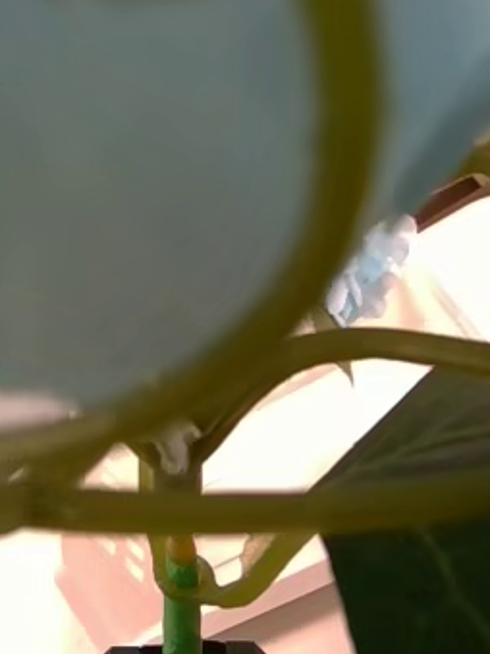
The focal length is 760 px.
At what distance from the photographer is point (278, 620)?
576 millimetres

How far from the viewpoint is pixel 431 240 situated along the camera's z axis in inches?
36.01

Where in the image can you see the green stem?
[178, 643]

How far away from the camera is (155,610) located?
0.633 metres

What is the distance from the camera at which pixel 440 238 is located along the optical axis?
0.904 m
